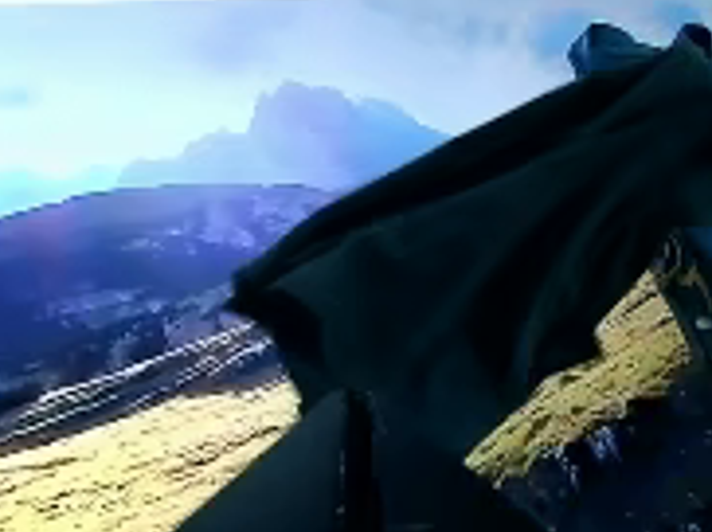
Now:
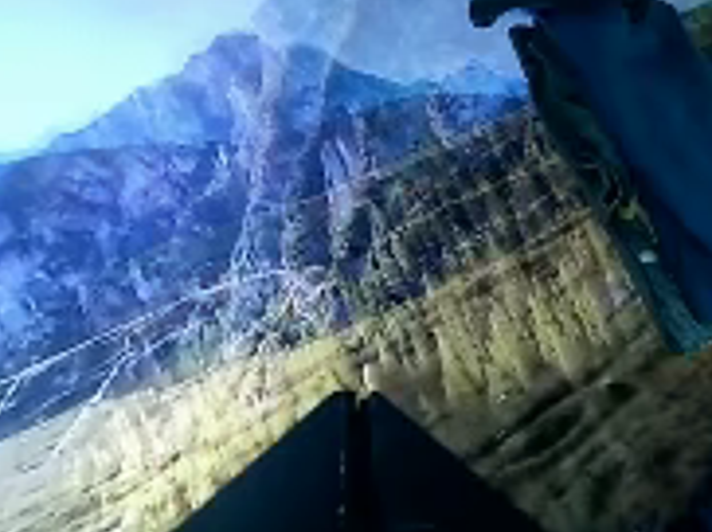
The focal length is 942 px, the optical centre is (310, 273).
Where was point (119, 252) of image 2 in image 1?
[200, 282]
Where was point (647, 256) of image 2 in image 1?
[703, 322]
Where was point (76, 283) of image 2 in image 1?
[160, 307]
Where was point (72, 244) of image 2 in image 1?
[157, 273]
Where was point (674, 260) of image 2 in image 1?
out of view
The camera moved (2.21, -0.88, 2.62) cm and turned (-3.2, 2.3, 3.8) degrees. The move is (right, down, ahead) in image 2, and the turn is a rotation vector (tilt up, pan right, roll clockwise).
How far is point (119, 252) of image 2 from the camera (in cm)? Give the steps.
In image 1: (200, 282)
Lens distortion: small
Without the rotation = (200, 282) rotated by (3.2, -2.3, -3.8) degrees = (160, 238)
Shift in x = 160 - 119 = 41 px
Pixels from centre = 160 - 310 = -150 px
Depth = (focal length · move right - pixels from centre · move ahead) / shift = (942 · 2.21 - (-150) · 2.62) / 41 = (2081.82 - (-393)) / 41 = 2474.82 / 41 = 60.4 cm
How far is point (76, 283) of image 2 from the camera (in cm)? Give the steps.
In image 1: (160, 307)
Lens distortion: small
Without the rotation = (160, 307) rotated by (3.2, -2.3, -3.8) degrees = (122, 266)
Shift in x = 122 - 76 = 46 px
Pixels from centre = 122 - 310 = -188 px
Depth = (focal length · move right - pixels from centre · move ahead) / shift = (942 · 2.21 - (-188) · 2.62) / 46 = (2081.82 - (-492.56)) / 46 = 2574.38 / 46 = 56.0 cm
